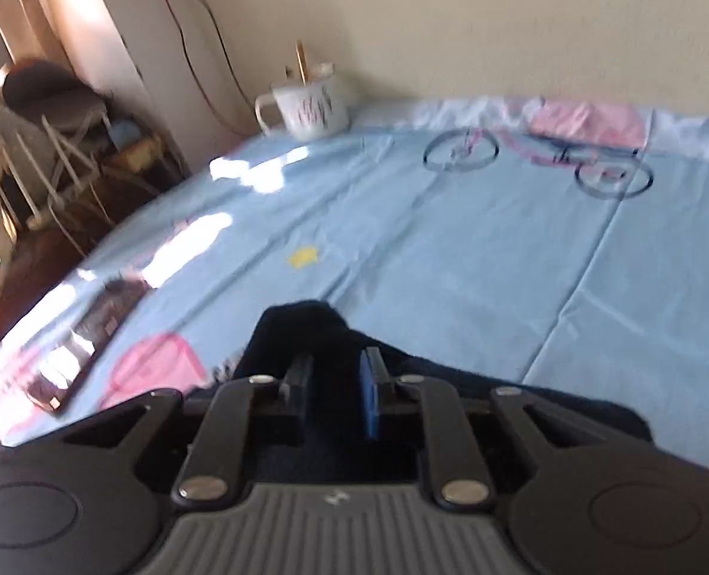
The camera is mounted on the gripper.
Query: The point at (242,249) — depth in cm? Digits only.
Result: 41.6
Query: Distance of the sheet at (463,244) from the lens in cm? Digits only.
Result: 30.8
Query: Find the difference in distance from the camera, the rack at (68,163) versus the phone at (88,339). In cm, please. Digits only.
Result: 25.2
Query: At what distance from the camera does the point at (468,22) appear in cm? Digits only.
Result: 42.7
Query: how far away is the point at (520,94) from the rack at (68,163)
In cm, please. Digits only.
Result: 71.7
